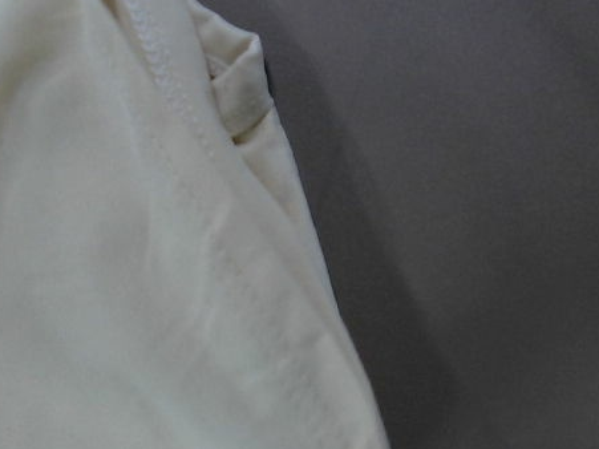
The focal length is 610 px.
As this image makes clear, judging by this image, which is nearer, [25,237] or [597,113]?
[597,113]

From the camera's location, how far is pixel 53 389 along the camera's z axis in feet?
0.635

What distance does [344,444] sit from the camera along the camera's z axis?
15.7 centimetres

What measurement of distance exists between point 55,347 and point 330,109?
0.111 m

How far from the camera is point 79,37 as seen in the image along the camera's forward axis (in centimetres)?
19.1

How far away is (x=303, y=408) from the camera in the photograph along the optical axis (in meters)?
0.161

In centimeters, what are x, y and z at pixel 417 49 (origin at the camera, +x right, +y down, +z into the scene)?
(3.4, -5.1, 17.5)

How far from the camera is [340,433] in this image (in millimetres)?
158

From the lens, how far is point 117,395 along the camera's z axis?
0.189m

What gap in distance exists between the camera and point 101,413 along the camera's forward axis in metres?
0.190

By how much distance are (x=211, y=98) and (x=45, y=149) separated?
0.055m

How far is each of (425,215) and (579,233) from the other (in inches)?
1.67

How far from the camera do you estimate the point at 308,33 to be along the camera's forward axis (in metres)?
0.181

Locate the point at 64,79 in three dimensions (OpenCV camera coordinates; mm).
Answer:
(-73, -45, 192)

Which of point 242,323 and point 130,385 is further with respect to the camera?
point 130,385

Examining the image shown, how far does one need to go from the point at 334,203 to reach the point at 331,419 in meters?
0.060

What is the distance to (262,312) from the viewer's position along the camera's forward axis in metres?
0.165

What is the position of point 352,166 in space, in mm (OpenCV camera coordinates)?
(16, -17, 179)

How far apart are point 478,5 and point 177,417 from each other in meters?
0.148
